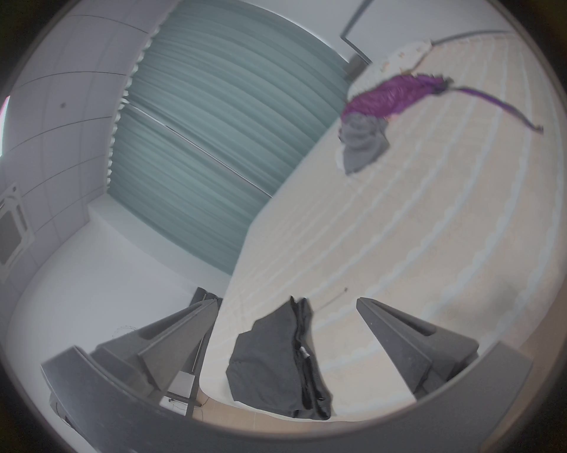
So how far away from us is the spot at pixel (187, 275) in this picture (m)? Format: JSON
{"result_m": 2.065}

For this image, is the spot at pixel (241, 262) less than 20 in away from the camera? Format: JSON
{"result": false}

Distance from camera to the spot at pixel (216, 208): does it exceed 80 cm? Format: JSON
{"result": true}

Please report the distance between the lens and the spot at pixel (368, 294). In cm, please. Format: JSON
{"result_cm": 20.9}

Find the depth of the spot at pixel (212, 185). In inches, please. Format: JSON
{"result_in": 68.7}

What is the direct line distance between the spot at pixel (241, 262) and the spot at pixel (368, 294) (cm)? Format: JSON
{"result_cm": 95.7}

